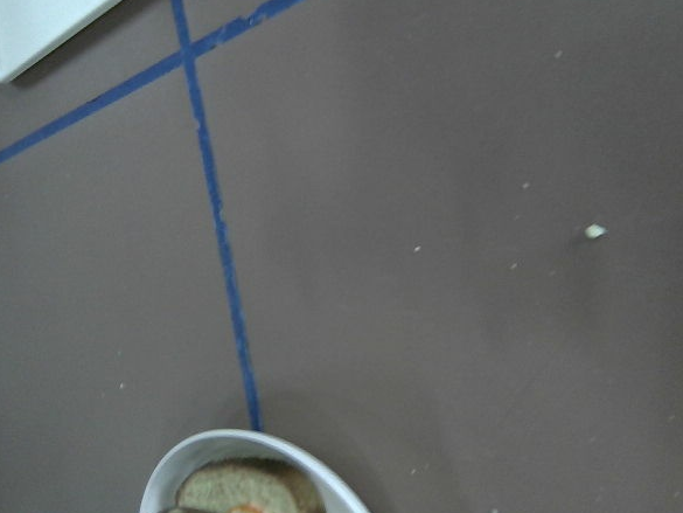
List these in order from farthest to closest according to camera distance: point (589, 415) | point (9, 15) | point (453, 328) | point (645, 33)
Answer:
point (9, 15) → point (453, 328) → point (589, 415) → point (645, 33)

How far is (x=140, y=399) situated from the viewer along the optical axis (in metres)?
0.394

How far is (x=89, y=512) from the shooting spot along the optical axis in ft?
1.434

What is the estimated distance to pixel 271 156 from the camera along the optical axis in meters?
0.317

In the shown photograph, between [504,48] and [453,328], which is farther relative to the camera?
[453,328]

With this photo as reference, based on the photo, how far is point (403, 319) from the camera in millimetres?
286

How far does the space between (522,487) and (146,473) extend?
10.69 inches

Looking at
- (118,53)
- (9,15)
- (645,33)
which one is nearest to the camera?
(645,33)

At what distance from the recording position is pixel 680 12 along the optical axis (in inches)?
8.47

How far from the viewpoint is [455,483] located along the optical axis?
280 millimetres

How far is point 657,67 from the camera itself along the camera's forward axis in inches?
8.69

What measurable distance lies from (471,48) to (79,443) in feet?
1.351

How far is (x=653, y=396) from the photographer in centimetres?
23.3

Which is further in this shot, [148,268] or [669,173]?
[148,268]

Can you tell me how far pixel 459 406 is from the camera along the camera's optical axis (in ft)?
0.904

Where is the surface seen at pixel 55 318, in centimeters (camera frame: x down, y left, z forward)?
(5.0, 23.3, 43.6)

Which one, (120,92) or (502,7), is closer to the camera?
(502,7)

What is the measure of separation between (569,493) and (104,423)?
1.091ft

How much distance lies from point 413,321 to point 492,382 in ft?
0.158

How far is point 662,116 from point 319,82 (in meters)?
0.166

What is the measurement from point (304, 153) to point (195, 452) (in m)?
0.197

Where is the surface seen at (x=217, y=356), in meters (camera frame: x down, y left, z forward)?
(0.066, 0.081, 0.353)

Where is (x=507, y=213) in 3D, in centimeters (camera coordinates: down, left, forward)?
(-2.0, -7.8, 25.5)
